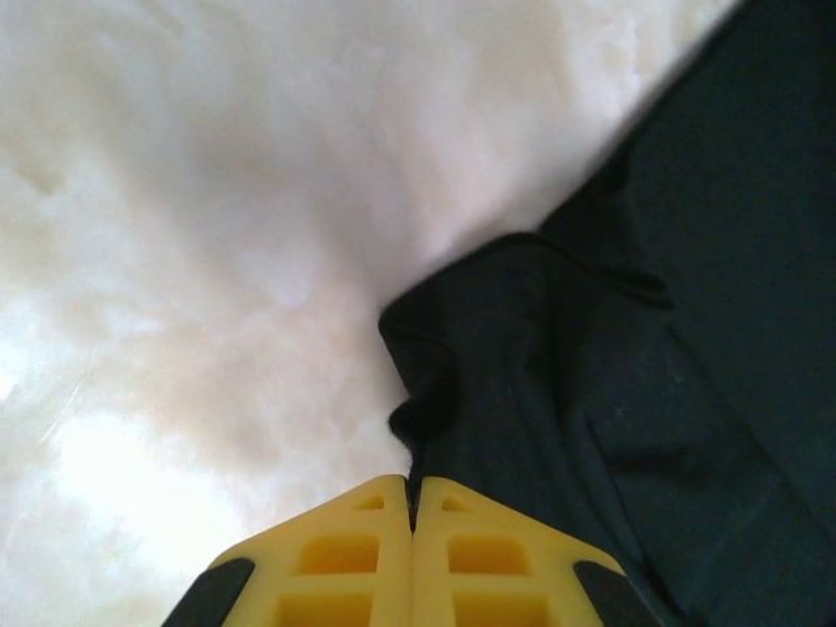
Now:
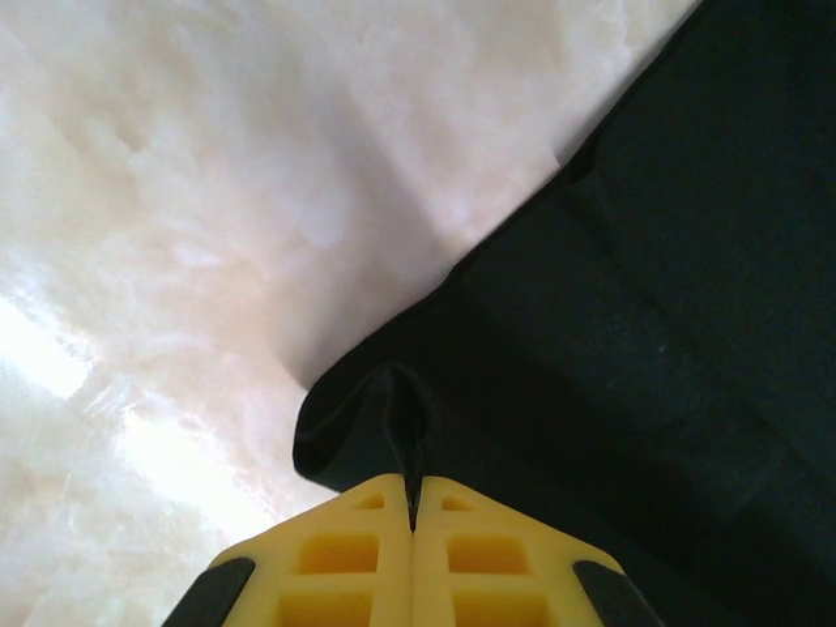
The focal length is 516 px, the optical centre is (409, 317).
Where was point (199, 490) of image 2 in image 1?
[137, 588]
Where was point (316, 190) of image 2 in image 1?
[281, 239]
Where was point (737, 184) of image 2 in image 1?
[738, 226]
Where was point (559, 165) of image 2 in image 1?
[558, 206]
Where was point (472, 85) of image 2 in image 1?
[466, 116]
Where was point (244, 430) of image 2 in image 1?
[193, 516]
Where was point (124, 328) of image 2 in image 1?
[37, 412]
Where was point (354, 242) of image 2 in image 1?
[326, 298]
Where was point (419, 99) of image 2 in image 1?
[406, 132]
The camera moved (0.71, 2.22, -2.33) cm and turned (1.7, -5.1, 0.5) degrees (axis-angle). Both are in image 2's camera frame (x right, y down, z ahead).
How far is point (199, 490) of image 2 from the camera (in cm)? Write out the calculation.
Match in image 1: (137, 588)
Lens distortion: small
Corrected for the turn = (137, 588) rotated by (-1.7, 5.1, -0.5) degrees = (192, 598)
Disparity in y = 598 - 490 = 108 px
Pixels from centre = 598 - 317 = 281 px
Depth = (focal length * move down - pixels from centre * move ahead) / disparity = (516 * 2.22 - 281 * (-2.33)) / 108 = (1145.52 - (-654.73)) / 108 = 1800.25 / 108 = 16.7 cm
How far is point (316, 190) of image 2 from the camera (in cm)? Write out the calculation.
Match in image 1: (281, 239)
Lens distortion: small
Corrected for the turn = (281, 239) rotated by (-1.7, 5.1, -0.5) degrees = (329, 257)
Disparity in y = 257 - 190 = 67 px
Pixels from centre = 257 - 317 = -60 px
Depth = (focal length * move down - pixels from centre * move ahead) / disparity = (516 * 2.22 - (-60) * (-2.33)) / 67 = (1145.52 - 139.8) / 67 = 1005.72 / 67 = 15.0 cm
